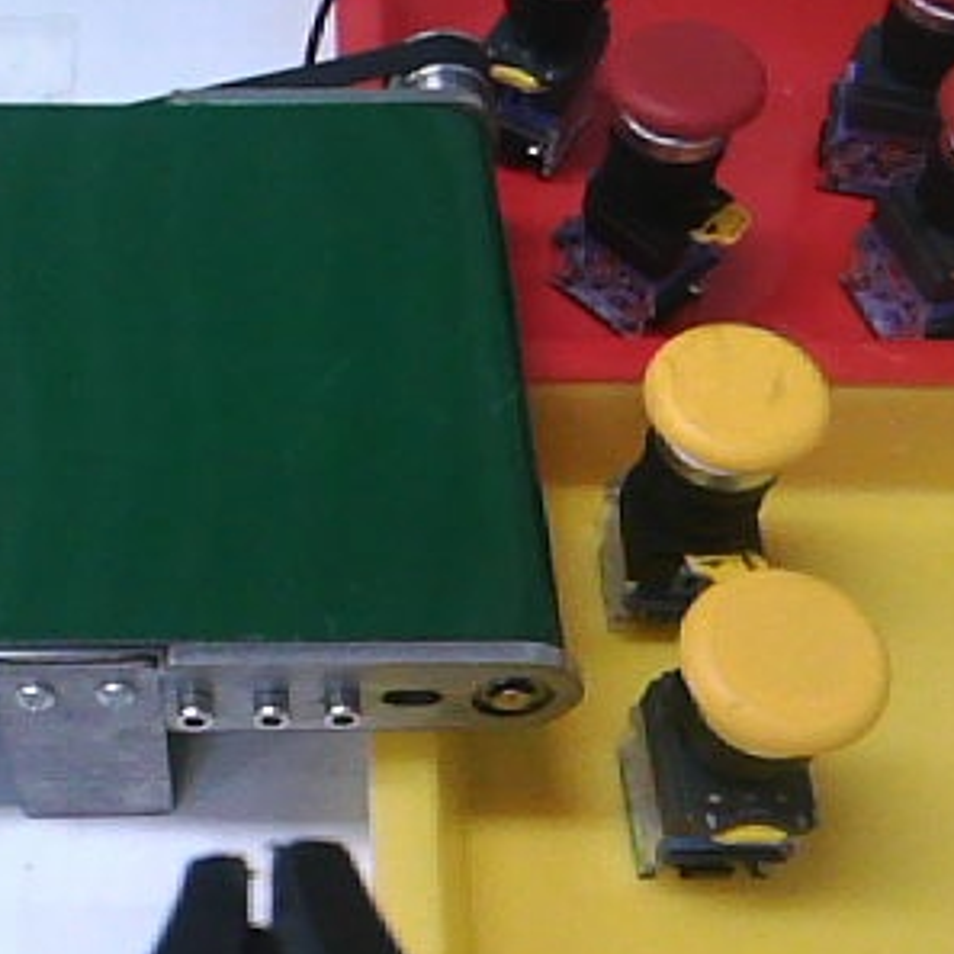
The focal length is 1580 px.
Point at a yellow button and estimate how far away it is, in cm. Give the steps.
Position in the image: (782, 660)
Edges: (745, 577), (824, 749)
Apparent size = √((824 − 745)² + (749 − 577)²) = 189 px
True size ≈ 3.5 cm
Depth = focal length × true size ÷ apparent size = 1580 × 3.5 ÷ 189 = 29.3 cm
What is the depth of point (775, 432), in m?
0.320
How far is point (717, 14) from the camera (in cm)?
50.8
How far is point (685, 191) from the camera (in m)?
0.392
